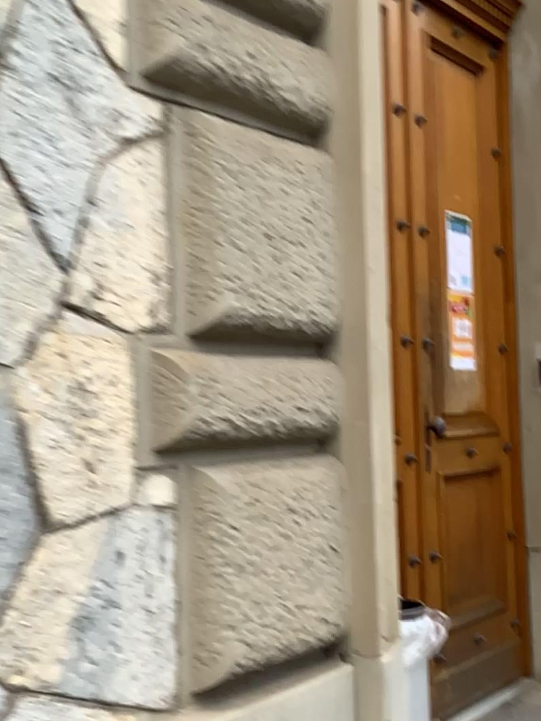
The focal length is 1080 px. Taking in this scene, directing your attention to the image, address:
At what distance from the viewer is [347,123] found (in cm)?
277

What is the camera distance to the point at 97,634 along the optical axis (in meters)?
2.09

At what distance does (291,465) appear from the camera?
8.32ft

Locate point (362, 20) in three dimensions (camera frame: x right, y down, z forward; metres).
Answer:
(0.24, -0.89, 2.82)

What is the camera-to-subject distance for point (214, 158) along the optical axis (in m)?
2.36

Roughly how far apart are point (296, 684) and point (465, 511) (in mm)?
1899

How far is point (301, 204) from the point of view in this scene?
2572 millimetres

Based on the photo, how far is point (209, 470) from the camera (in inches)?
91.7

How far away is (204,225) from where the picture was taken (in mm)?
2349

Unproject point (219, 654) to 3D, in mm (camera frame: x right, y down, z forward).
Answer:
(-108, 626, 2310)

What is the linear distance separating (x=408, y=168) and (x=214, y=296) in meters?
1.68

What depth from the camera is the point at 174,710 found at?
222 centimetres

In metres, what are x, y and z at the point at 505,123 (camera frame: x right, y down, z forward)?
(0.97, -0.98, 4.48)

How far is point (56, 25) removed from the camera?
208 cm
